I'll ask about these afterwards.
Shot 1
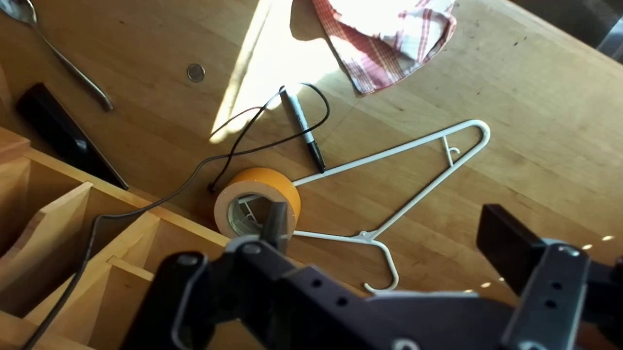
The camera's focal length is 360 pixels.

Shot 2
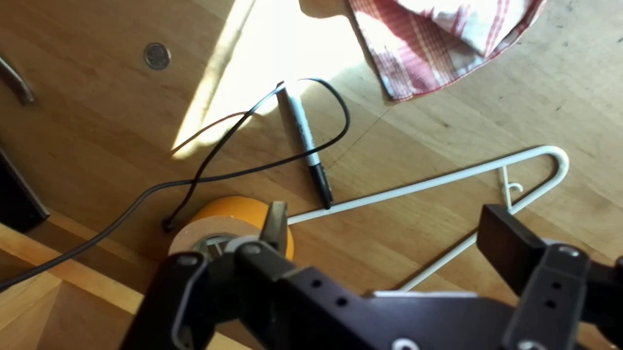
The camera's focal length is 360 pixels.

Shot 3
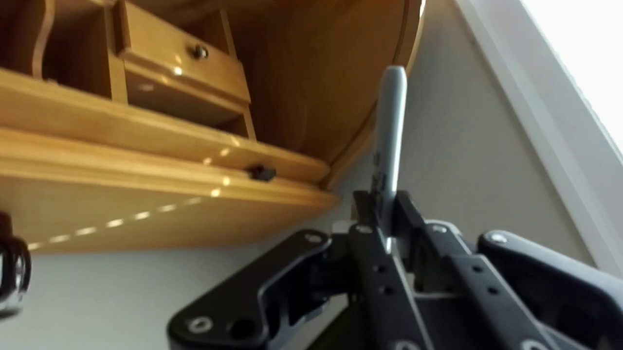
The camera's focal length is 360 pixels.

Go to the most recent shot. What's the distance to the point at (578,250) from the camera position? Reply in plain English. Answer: Looking through the camera, the point at (578,250) is about 44.0 cm away.
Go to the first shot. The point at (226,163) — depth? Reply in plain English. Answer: The distance from the camera to the point at (226,163) is 53.7 cm.
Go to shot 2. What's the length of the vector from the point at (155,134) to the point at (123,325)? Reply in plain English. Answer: Straight-line distance, the point at (155,134) to the point at (123,325): 19.4 cm.
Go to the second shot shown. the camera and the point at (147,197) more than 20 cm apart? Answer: yes
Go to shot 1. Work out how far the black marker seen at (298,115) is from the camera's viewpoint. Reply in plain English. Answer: The estimated depth of the black marker seen at (298,115) from the camera is 48.9 cm.
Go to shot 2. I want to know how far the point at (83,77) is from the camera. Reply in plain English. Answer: The camera is separated from the point at (83,77) by 35.3 cm.
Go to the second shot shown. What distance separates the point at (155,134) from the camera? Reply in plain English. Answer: The point at (155,134) sits 36.6 cm from the camera.
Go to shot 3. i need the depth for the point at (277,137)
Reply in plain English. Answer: From where the picture was taken, the point at (277,137) is about 72.2 cm away.
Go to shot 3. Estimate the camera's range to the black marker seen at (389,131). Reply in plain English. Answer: Along the camera's viewing axis, the black marker seen at (389,131) is 15.1 cm out.
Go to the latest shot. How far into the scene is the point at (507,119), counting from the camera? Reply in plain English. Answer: Relative to the camera, the point at (507,119) sits at a depth of 52.3 cm.
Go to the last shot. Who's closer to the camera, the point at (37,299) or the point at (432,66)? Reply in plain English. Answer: Of the point at (37,299) and the point at (432,66), the one in front from the camera's view is the point at (37,299).
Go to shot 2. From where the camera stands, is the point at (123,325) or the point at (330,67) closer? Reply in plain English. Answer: Looking at the point at (123,325) and the point at (330,67), the camera sits closer to the point at (123,325).
